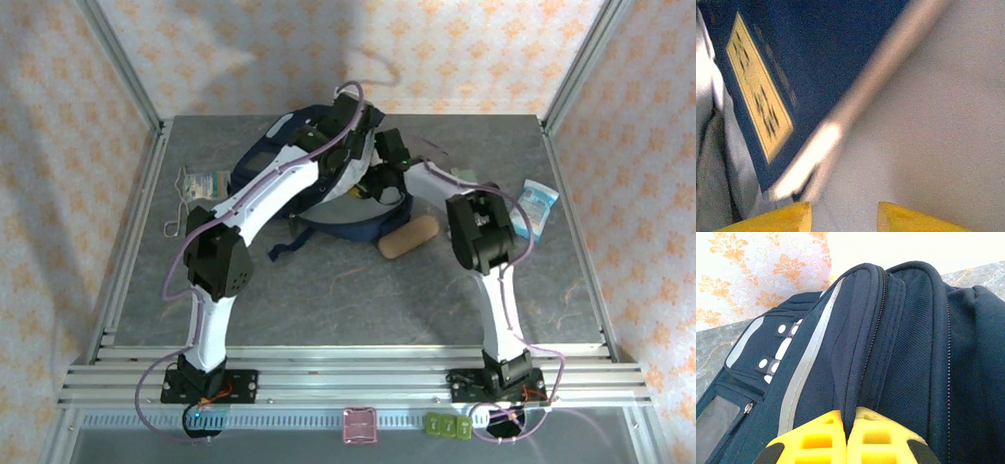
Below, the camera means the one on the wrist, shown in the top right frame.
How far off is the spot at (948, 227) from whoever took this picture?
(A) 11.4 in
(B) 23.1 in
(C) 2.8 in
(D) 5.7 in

(C) 2.8 in

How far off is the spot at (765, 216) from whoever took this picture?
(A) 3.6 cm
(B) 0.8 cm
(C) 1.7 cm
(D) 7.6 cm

(D) 7.6 cm

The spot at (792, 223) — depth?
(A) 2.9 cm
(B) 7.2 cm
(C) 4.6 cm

(B) 7.2 cm

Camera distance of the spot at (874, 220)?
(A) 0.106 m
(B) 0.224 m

(A) 0.106 m

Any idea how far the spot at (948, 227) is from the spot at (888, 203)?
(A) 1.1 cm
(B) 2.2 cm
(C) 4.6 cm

(B) 2.2 cm

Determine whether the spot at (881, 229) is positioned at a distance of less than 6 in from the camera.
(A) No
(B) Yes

(B) Yes

